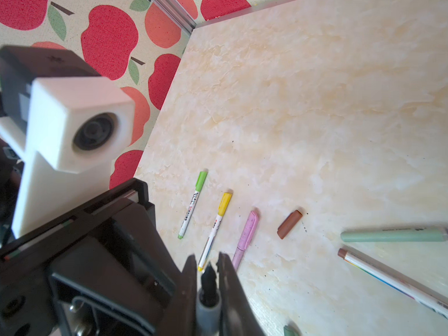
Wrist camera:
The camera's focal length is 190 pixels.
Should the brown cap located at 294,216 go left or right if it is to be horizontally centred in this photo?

left

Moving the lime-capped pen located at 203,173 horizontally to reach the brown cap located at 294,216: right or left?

right

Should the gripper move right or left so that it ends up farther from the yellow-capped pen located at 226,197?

left

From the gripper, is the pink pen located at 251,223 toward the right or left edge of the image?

right

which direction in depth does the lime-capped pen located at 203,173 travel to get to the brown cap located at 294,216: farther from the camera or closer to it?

closer

